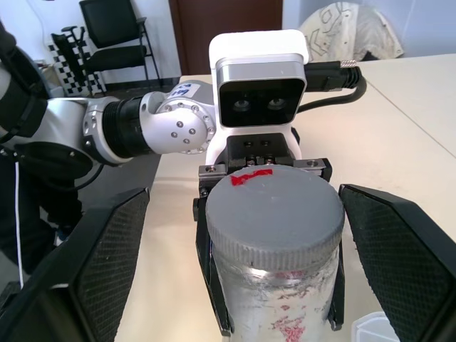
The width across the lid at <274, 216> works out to 4 centimetres.
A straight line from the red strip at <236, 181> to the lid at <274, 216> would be 2 centimetres long.
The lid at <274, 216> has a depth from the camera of 9 centimetres.
